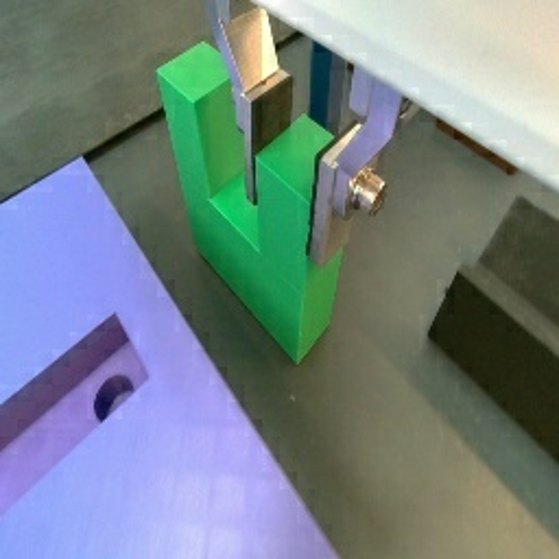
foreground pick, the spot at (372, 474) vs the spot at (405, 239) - the spot at (372, 474)
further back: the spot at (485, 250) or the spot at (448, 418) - the spot at (485, 250)
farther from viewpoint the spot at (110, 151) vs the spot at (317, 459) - the spot at (110, 151)
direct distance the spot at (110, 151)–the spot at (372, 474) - 28.7 centimetres
